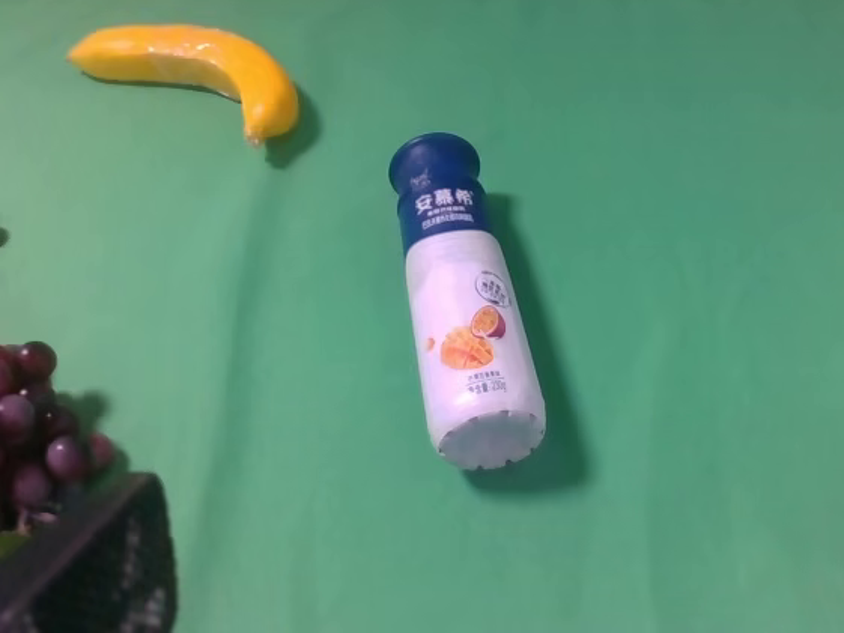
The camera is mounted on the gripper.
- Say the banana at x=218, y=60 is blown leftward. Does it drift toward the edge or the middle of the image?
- The edge
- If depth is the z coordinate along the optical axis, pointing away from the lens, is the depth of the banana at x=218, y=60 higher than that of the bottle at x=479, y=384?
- Yes
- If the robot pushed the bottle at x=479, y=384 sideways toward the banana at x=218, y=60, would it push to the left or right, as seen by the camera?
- Left
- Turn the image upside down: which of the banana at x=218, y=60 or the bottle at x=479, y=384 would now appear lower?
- The banana
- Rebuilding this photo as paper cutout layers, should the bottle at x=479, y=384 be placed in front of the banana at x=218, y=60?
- Yes
